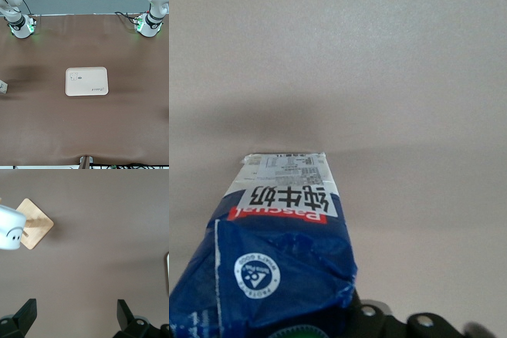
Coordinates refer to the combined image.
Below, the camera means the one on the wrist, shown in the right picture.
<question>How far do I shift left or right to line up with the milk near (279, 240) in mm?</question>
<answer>right: 3mm</answer>
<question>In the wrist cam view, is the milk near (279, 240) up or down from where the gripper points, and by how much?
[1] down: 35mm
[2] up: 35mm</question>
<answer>2</answer>
